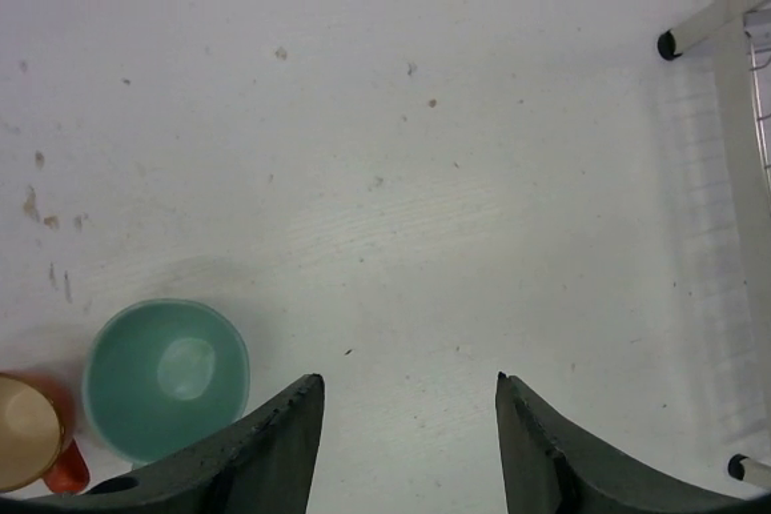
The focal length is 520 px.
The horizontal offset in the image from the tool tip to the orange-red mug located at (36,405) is 0.213 metres left.
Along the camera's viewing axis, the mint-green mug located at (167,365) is 0.337 metres out.
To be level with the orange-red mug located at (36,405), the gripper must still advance 0.077 metres.
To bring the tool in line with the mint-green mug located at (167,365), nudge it left.
